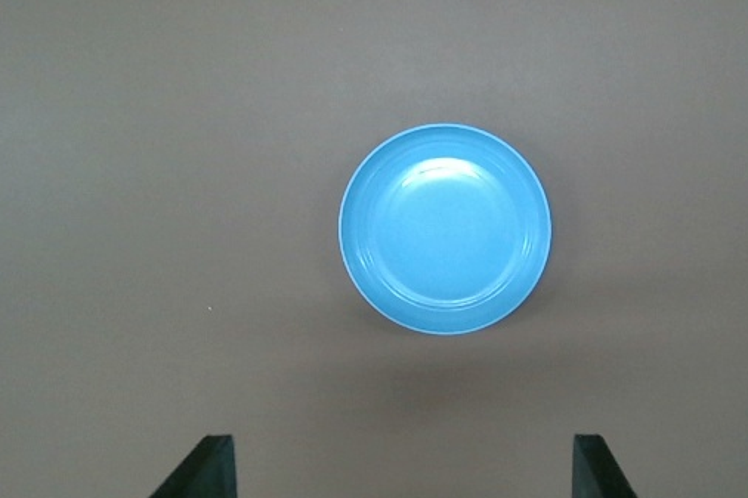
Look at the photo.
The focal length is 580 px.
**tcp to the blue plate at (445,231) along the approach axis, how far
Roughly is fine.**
40 cm

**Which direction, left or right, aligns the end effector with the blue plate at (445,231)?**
right

